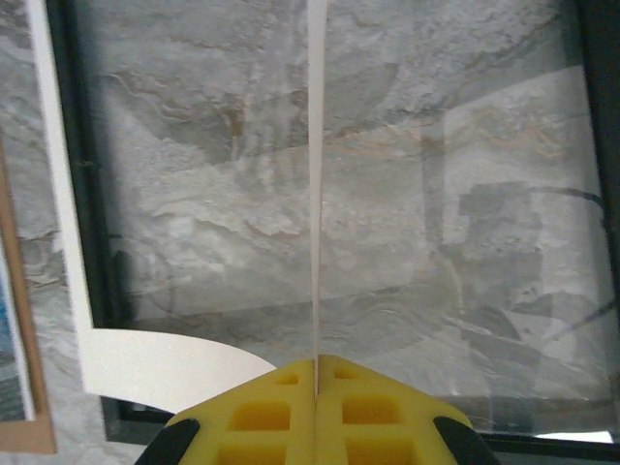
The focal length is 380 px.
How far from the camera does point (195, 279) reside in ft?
0.885

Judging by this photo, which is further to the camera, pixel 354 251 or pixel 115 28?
pixel 115 28

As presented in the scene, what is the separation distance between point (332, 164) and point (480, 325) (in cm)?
12.1

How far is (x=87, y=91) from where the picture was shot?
11.76 inches

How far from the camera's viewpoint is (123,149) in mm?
289

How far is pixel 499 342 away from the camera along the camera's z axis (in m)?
0.197

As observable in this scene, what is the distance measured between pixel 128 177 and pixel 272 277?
142mm

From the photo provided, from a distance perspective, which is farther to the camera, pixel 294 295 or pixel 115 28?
pixel 115 28

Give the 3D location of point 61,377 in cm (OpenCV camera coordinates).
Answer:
(-22.2, 12.8, 33.3)

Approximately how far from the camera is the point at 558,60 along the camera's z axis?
0.590 feet

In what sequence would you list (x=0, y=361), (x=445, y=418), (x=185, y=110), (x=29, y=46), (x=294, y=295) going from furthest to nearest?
(x=0, y=361)
(x=29, y=46)
(x=185, y=110)
(x=294, y=295)
(x=445, y=418)

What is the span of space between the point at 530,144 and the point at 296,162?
12.7 centimetres

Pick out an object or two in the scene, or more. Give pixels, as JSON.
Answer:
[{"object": "glass pane", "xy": [387, 194]}]

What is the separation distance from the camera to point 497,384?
19.9 cm

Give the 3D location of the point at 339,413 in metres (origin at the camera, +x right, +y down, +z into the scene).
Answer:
(0.005, 0.031, 0.066)

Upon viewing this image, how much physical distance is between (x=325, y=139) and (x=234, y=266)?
0.340 ft

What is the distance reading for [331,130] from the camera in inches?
8.85

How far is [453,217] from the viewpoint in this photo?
0.664 feet
